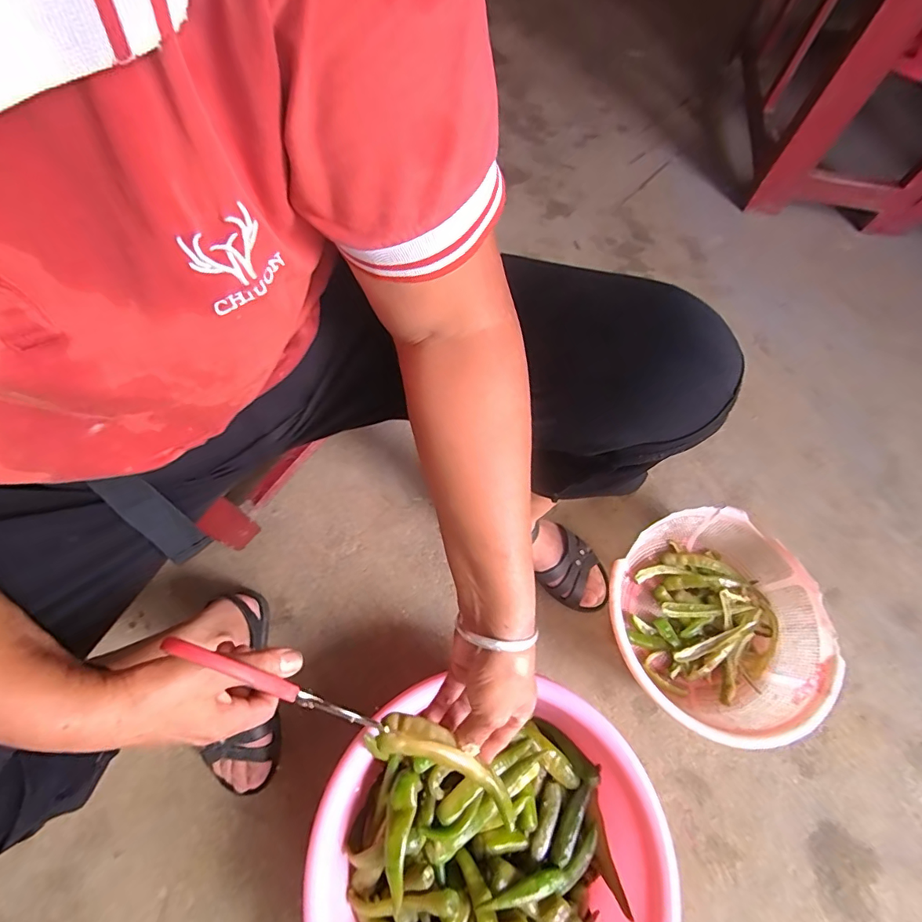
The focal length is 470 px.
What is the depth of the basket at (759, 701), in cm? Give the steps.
Opposite edges: (728, 507), (730, 747)
Real size ≈ 32.8 cm
Size in the image = √((730 − 728)² + (747 − 507)²) = 240 px
Distance = focal length × real size ÷ size in the image = 470 × 32.8 ÷ 240 = 64.2 cm
